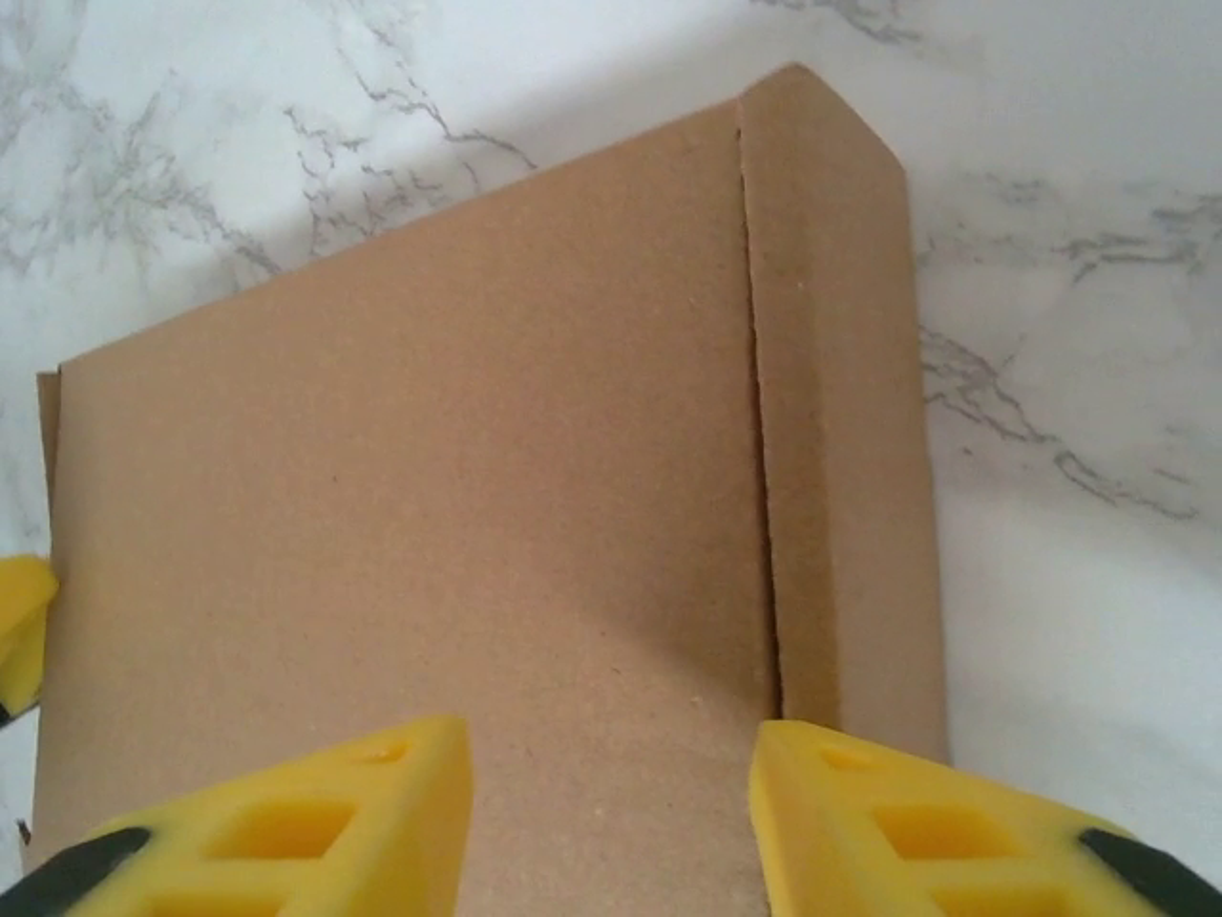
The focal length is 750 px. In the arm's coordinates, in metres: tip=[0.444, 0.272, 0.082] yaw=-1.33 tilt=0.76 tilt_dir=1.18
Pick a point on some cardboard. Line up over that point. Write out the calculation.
Cardboard: at (558, 467)
Where the gripper would land: (690, 716)
Error right in the picture ≈ -0.025 m
Error up in the picture ≈ 0.035 m
Picture right, in the arm's axes = (cos(yaw), sin(yaw)) = (cos(-1.33), sin(-1.33)) = (0.238, -0.971)
Picture up, in the arm's axes = (-sin(yaw), cos(yaw)) = (0.971, 0.238)
Move = error right * picture right + error up * picture up = -0.025 * (0.238, -0.971) + 0.035 * (0.971, 0.238) = (0.028, 0.033) m
Goal = tip + move = (0.444, 0.272) + (0.028, 0.033) = (0.472, 0.305) m
Length of the move = sqrt(0.028^2 + 0.033^2) = 0.043 m
Lined up to begin with (within 0.02 m)? 0.043 >= 0.02, so no
